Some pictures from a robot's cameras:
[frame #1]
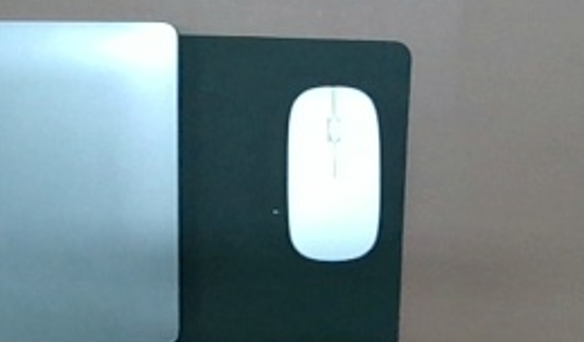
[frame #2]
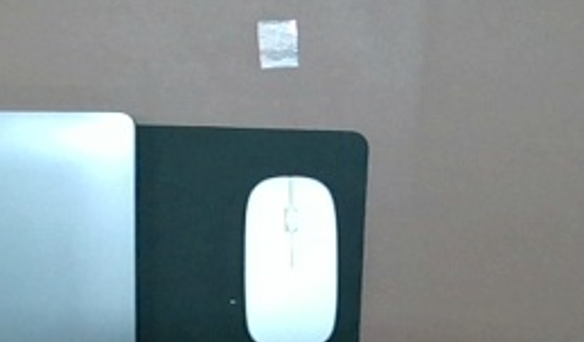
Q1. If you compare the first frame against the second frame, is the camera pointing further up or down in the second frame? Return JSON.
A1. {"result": "up"}

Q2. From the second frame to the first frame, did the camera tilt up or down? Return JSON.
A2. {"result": "down"}

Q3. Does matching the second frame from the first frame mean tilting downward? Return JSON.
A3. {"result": "no"}

